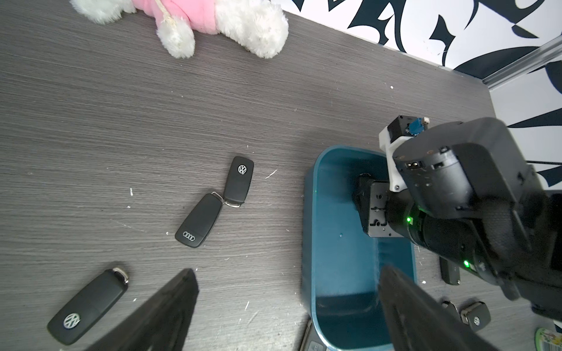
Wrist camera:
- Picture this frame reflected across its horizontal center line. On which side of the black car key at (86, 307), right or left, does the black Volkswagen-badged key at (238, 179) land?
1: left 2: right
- 2: right
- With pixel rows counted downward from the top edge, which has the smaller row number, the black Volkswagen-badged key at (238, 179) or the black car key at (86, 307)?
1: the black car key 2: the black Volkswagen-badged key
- 2: the black Volkswagen-badged key
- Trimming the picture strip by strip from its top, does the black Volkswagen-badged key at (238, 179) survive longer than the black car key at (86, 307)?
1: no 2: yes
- 1: no
